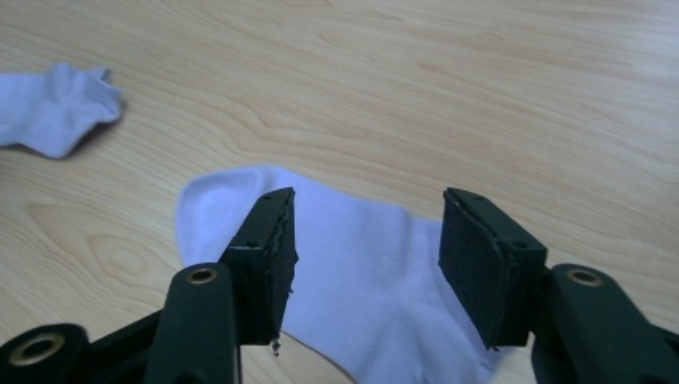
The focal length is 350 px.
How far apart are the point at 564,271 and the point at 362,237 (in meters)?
0.120

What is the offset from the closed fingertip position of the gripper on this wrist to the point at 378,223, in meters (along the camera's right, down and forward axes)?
(0.013, 0.010, 0.075)

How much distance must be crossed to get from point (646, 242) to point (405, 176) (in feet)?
0.412

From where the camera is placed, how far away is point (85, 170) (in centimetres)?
23.1

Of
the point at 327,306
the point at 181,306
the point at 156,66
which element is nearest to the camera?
the point at 181,306

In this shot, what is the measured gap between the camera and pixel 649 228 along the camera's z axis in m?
0.180

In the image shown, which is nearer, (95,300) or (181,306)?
(181,306)

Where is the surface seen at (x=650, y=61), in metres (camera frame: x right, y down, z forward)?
(0.226, -0.094, 0.251)

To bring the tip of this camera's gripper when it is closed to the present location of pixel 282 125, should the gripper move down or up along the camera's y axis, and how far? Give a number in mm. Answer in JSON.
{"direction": "up", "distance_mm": 52}

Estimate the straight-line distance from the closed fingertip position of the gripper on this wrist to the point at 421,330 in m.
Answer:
0.075

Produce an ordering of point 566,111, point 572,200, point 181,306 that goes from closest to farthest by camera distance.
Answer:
point 181,306 < point 572,200 < point 566,111

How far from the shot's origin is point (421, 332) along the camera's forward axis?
155 millimetres

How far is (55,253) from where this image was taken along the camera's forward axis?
197 mm

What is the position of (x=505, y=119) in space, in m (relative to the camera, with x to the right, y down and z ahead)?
(0.110, -0.048, 0.230)

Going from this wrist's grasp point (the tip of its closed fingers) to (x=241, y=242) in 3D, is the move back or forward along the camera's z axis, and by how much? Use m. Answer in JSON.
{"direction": "back", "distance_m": 0.039}

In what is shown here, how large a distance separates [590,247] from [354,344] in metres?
0.129

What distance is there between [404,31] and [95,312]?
0.293 m

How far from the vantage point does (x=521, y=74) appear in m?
0.253

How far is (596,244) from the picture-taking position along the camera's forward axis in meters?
0.177

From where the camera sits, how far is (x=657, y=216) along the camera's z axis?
0.183 m

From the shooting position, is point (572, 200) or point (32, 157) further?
point (32, 157)

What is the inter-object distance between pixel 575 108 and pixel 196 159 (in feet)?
0.837

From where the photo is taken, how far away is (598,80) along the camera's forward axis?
244mm

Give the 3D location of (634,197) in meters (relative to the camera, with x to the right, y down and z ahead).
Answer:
(0.163, 0.003, 0.191)

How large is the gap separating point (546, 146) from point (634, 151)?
0.050m

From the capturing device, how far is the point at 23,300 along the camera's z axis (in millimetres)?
183
